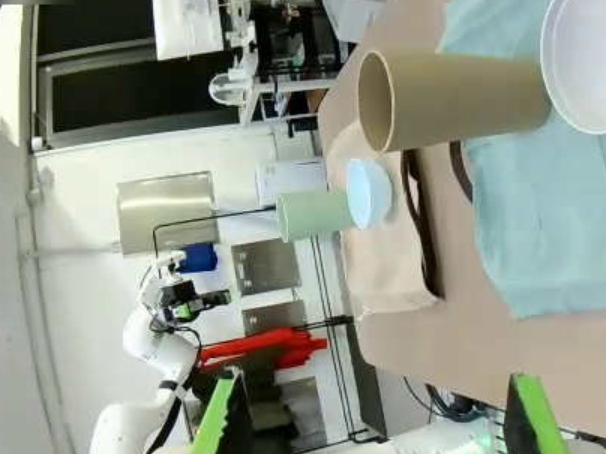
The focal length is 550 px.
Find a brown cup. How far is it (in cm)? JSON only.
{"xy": [420, 99], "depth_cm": 41.0}
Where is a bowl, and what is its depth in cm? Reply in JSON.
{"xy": [605, 39], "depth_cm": 37.2}
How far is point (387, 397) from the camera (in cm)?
404.0
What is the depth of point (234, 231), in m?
4.19
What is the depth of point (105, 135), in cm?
378.3
